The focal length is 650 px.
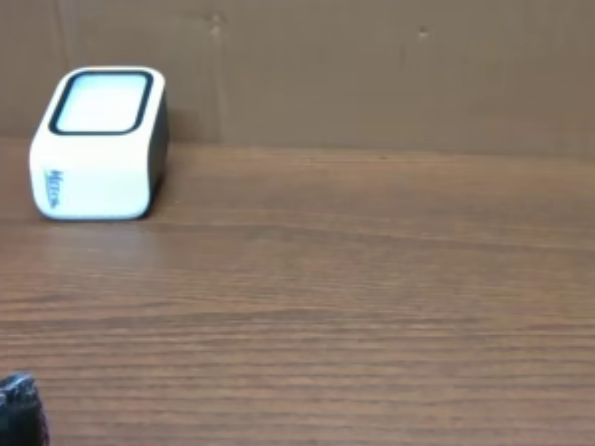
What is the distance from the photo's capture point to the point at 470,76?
58.1cm

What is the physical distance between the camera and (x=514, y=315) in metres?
0.402

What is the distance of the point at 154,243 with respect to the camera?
1.608 feet

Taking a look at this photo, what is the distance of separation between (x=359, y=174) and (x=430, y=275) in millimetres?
169

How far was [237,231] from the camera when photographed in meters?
0.501

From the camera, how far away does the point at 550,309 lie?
40.4cm

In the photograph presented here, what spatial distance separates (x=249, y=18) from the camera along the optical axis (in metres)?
0.586

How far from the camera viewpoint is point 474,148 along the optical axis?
617 mm

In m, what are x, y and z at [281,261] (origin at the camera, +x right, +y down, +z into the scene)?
(-0.010, 0.027, 0.463)

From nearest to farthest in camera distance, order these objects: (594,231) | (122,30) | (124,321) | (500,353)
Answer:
(500,353) < (124,321) < (594,231) < (122,30)

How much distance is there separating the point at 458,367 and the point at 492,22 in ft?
1.094

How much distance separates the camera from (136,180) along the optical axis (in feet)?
1.641

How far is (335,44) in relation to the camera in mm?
586

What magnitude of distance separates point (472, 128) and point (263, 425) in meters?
0.382

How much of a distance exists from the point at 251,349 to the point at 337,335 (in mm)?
51

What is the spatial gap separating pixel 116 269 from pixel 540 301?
0.939 feet

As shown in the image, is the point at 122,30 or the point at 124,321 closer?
the point at 124,321

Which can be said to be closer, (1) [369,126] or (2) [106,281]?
(2) [106,281]

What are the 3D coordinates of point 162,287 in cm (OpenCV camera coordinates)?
(-8.8, 4.2, 44.1)

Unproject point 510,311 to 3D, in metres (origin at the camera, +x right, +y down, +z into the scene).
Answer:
(0.135, 0.056, 0.404)

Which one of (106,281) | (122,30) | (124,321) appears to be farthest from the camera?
(122,30)

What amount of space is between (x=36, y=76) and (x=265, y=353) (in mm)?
421

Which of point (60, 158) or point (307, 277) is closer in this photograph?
point (307, 277)
